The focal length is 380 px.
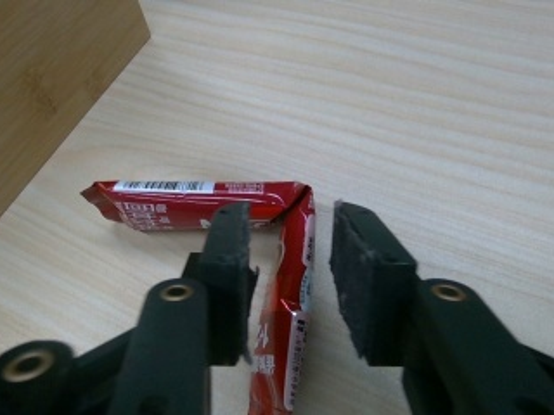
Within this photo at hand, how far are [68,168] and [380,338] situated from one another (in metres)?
0.145

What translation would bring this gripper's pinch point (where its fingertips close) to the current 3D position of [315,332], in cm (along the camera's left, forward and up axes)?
(-0.9, 0.9, -3.4)

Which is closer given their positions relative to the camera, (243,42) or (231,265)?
(231,265)

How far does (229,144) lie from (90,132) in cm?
6.6

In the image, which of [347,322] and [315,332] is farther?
[315,332]

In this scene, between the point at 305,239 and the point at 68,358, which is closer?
the point at 68,358

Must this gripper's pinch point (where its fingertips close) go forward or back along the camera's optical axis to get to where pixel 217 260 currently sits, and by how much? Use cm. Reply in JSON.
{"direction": "back", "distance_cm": 4.1}

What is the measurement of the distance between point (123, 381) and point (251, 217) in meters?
0.062

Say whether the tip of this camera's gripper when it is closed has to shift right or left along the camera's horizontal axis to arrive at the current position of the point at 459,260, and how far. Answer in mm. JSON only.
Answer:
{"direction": "right", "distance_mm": 59}

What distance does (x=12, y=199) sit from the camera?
0.497 ft

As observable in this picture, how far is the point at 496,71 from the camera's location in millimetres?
173

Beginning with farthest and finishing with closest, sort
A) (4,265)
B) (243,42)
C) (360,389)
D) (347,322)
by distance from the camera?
1. (243,42)
2. (4,265)
3. (360,389)
4. (347,322)

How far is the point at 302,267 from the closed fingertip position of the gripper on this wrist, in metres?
0.023

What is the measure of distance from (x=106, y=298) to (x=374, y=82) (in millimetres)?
146

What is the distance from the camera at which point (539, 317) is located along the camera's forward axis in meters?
0.121

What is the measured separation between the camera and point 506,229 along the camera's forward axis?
136 mm

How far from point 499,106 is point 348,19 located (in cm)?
8.6

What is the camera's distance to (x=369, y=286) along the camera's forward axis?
0.241 feet

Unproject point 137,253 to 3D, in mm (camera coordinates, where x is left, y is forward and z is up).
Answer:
(52, 139, -17)

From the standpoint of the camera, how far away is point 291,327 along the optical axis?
90mm

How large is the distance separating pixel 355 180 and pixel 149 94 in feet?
0.349

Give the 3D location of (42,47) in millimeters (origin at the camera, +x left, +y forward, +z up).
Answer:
(92, 142, 63)

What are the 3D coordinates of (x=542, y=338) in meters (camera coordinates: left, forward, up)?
(-0.081, 0.118, -0.040)

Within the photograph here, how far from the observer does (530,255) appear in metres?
0.131

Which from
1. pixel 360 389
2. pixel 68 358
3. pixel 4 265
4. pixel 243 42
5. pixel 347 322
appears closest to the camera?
pixel 68 358

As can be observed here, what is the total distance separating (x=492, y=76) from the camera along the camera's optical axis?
0.172 metres

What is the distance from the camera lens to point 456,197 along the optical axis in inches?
5.63
